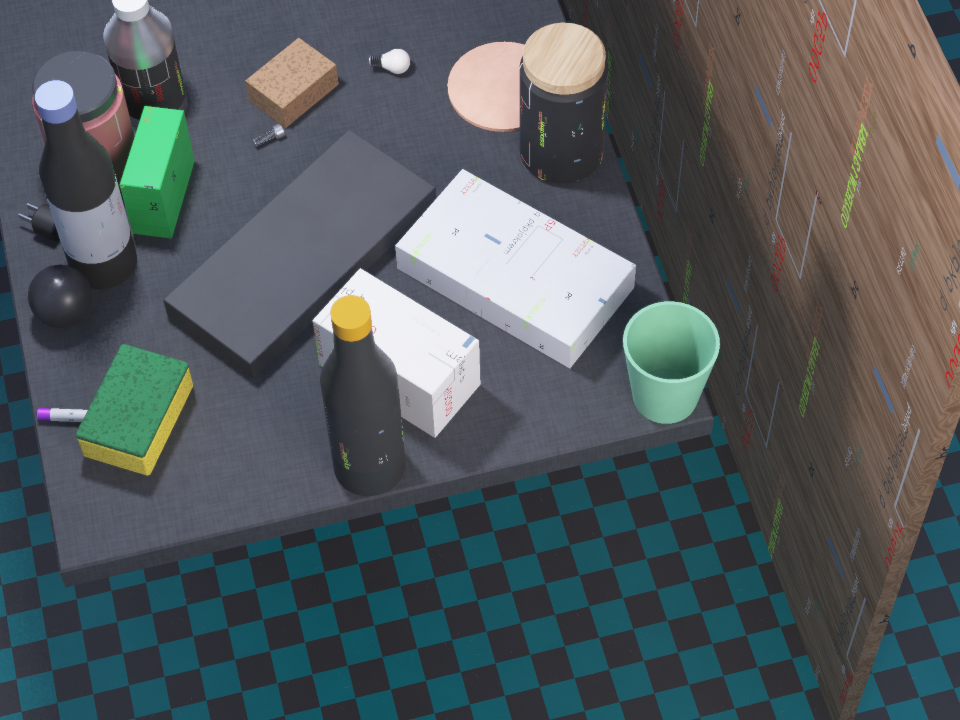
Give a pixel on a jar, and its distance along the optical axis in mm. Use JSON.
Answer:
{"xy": [563, 102], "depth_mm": 1793}

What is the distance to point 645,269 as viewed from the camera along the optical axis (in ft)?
6.058

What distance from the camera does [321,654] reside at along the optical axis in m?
2.529

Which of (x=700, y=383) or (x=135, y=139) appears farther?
(x=135, y=139)

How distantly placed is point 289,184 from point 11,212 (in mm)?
253

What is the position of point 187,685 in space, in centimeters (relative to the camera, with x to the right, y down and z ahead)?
(-34.9, 38.8, 251.1)

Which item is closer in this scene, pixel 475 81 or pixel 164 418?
pixel 164 418

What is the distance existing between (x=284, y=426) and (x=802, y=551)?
86.8 cm

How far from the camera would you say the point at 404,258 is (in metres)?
1.828

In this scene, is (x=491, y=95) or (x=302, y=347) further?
(x=491, y=95)

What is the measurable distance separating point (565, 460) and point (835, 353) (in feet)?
1.537

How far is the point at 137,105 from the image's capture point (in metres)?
1.906

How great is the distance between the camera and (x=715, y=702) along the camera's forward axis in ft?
8.163

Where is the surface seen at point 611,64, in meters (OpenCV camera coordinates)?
(0.178, -0.400, 2.847)

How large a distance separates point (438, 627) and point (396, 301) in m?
0.880

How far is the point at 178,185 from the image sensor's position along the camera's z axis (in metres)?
1.871

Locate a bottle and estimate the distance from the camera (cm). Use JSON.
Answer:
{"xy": [83, 192], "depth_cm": 172.8}

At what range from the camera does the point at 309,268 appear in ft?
5.981

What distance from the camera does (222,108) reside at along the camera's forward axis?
6.396ft
